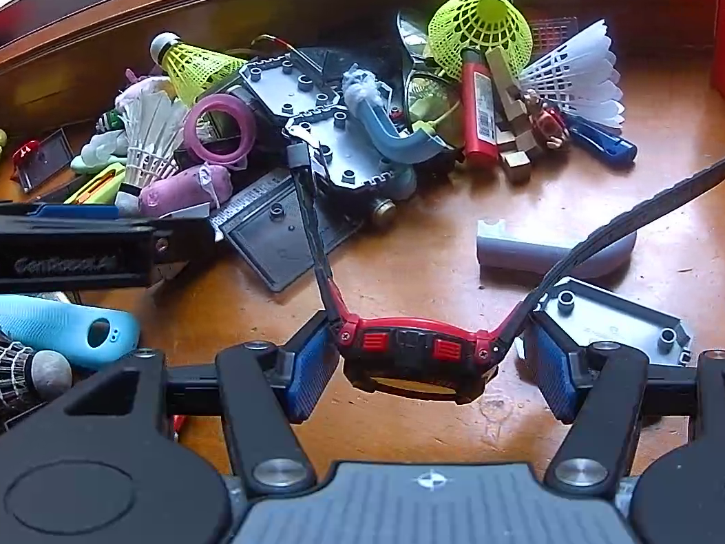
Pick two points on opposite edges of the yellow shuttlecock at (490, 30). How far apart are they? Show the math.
Real size ≈ 6.2 cm
Edge pixels: (427, 35), (529, 27)
Apparent size = √((529 - 427)² + (35 - 27)²) = 102 px
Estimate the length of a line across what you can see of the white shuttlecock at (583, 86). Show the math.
Real size ≈ 5.7 cm
Edge pixels: (557, 47), (610, 127)
Apparent size = √((610 - 557)² + (127 - 47)²) = 96 px
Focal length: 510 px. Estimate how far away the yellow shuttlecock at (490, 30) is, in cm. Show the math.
Depth = focal length · real size / apparent size = 510 · 6.2 / 102 = 31.0 cm
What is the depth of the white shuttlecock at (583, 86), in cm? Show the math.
Depth = focal length · real size / apparent size = 510 · 5.7 / 96 = 30.3 cm
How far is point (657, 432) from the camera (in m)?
0.15
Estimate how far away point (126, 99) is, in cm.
34.6
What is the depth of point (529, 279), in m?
0.23
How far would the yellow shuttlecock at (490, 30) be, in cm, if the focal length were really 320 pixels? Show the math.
Depth = focal length · real size / apparent size = 320 · 6.2 / 102 = 19.5 cm
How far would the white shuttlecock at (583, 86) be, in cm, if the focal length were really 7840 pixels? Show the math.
Depth = focal length · real size / apparent size = 7840 · 5.7 / 96 = 465.5 cm
